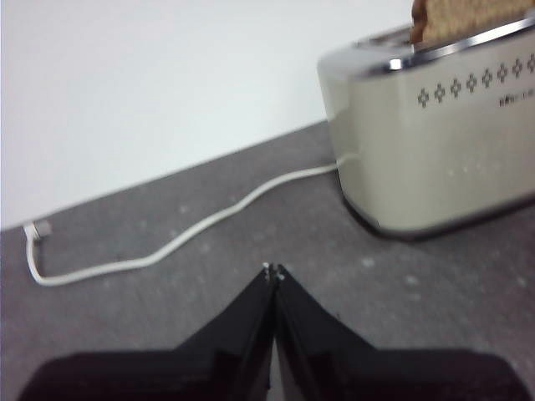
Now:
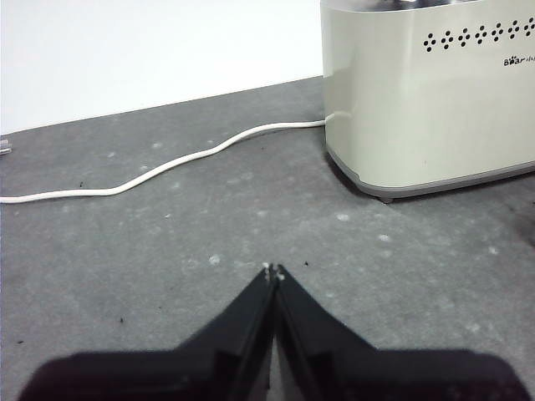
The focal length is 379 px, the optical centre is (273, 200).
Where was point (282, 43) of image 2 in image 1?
[288, 95]
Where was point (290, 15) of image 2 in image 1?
[292, 69]
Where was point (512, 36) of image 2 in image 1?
[501, 78]
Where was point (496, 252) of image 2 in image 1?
[525, 283]
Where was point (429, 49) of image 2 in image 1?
[423, 102]
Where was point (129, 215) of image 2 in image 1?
[165, 284]
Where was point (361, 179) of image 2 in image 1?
[380, 221]
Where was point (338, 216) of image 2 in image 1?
[364, 262]
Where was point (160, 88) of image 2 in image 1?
[180, 153]
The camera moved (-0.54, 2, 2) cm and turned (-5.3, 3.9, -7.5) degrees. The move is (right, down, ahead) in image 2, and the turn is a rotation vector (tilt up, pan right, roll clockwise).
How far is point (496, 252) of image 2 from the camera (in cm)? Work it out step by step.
Match in image 1: (525, 283)
Lens distortion: small
Corrected for the turn = (525, 283) rotated by (5.3, -3.9, 7.5) degrees = (475, 273)
Shift in x = 475 - 496 = -21 px
Pixels from centre = 475 - 273 = 202 px
Depth = (focal length * move right - pixels from centre * move ahead) / shift = (379 * (-0.54) - 202 * 2) / (-21) = (-204.66 - 404) / (-21) = -608.66 / (-21) = 29.0 cm
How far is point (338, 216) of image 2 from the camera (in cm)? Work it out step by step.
Match in image 1: (364, 262)
Lens distortion: small
Corrected for the turn = (364, 262) rotated by (5.3, -3.9, 7.5) degrees = (330, 235)
Shift in y = 235 - 216 = 19 px
Pixels from centre = 235 - 200 = 35 px
Depth = (focal length * move down - pixels from centre * move ahead) / shift = (379 * 2 - 35 * 2) / 19 = (758 - 70) / 19 = 688 / 19 = 36.2 cm
